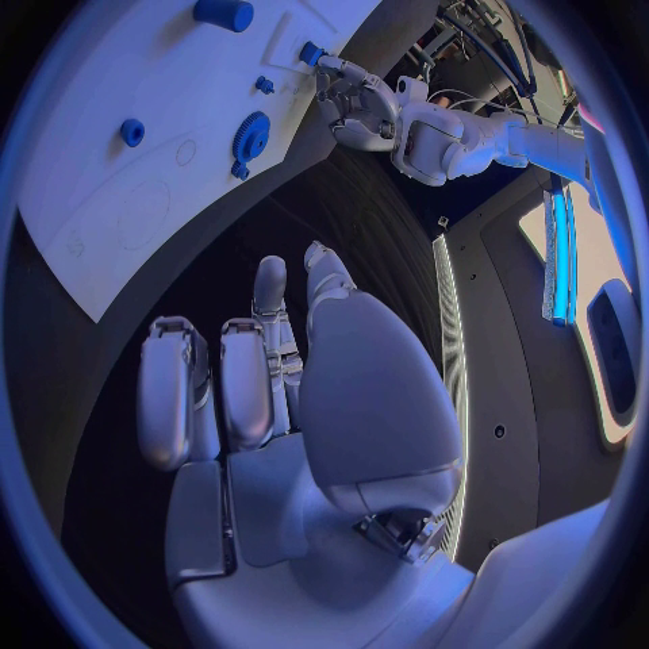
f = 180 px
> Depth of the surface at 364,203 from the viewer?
1.35 metres
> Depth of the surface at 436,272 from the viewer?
2.45 metres
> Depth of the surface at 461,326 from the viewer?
1.93 metres
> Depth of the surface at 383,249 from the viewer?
1.36 metres
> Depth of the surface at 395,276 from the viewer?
1.38 metres
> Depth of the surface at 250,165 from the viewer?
0.24 metres
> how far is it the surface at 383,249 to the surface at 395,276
0.20 metres
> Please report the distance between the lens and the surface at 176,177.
0.13 metres
